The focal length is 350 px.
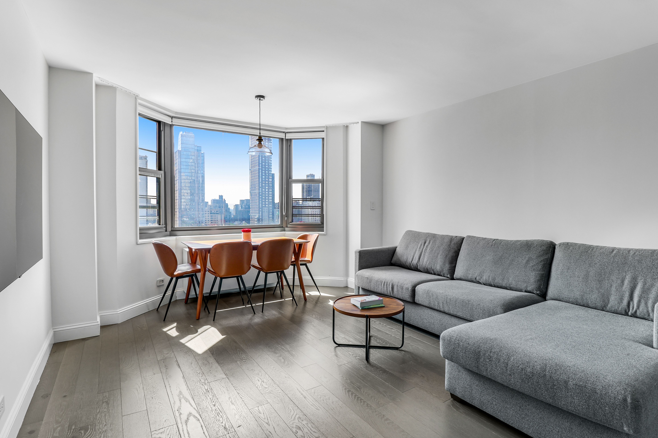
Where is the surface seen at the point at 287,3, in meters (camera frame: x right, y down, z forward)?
(-0.26, -1.33, 2.21)

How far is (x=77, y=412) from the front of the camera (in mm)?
2102

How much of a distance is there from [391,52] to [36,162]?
8.87ft

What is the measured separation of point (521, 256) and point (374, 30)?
7.62 feet

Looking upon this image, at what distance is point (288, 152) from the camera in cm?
572

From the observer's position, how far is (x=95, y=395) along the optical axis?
2292mm

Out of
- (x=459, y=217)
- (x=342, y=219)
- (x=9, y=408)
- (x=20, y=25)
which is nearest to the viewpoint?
(x=9, y=408)

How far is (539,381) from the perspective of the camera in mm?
1723

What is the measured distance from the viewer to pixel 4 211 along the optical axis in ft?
5.47

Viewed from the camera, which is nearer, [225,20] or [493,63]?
[225,20]

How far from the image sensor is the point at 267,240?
422 cm

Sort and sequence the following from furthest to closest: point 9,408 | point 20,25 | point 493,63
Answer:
point 493,63
point 20,25
point 9,408

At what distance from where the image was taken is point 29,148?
216 cm

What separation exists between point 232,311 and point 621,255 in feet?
12.4

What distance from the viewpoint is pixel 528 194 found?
3528 millimetres

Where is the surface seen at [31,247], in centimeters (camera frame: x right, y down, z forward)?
(-186, 18, 221)

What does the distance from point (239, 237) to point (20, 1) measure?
3.41 meters

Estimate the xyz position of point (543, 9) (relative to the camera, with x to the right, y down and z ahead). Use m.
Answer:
(1.36, -1.33, 2.26)

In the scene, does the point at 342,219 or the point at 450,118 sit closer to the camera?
the point at 450,118

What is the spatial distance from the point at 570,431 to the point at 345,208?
404 centimetres

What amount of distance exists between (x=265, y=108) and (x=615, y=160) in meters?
3.68

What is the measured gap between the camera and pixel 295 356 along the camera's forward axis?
2869 millimetres

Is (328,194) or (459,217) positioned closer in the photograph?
(459,217)
